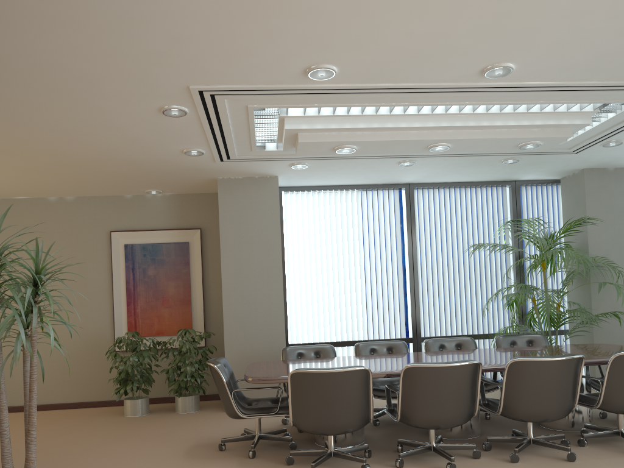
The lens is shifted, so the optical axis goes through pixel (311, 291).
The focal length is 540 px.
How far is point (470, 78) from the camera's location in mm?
4168

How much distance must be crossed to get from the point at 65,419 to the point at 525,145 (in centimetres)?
635

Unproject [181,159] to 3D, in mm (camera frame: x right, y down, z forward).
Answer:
(-1468, -1487, 6064)

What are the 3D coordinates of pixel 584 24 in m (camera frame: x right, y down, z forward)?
(1.73, -1.69, 3.41)

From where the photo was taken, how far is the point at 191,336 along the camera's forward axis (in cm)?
782

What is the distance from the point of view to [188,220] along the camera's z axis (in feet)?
25.8

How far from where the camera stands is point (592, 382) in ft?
18.6

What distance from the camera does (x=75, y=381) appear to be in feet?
25.2

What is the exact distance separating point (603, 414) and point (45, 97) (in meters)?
6.02

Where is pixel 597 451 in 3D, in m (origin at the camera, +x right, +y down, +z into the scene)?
(2.40, 1.35, 4.52)

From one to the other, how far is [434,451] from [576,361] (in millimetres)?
1335

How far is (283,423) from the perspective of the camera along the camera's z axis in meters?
6.06

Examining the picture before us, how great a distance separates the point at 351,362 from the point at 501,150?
2.71 meters

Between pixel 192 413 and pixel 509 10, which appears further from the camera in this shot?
pixel 192 413

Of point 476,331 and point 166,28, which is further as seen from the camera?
point 476,331

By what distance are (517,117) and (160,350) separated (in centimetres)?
515

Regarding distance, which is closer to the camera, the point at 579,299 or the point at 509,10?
the point at 509,10

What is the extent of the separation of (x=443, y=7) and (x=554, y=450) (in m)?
3.60

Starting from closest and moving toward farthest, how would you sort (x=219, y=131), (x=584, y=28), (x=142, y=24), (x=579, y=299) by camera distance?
(x=142, y=24)
(x=584, y=28)
(x=219, y=131)
(x=579, y=299)

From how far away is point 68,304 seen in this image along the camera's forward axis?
25.3 ft

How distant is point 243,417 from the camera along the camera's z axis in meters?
4.85

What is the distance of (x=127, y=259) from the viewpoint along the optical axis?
25.4 ft

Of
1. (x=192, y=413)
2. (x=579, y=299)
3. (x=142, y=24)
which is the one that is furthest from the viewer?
(x=579, y=299)
